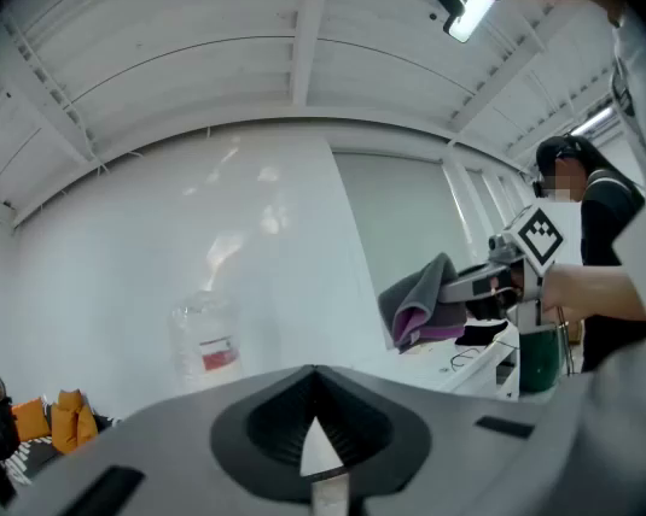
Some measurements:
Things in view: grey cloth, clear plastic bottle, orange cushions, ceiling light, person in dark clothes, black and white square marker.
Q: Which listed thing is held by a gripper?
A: Cloth
Q: Does the spot at pixel (x=215, y=271) or the bottle near (x=205, y=342) sit farther from the camera?
A: The spot at pixel (x=215, y=271) is farther.
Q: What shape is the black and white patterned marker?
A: Square
Q: Need depth of the cloth near (x=422, y=300) from the camera.
A: I'd estimate 8.1 inches.
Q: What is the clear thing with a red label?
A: A large plastic bottle
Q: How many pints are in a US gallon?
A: There are 8 pints in a US gallon.
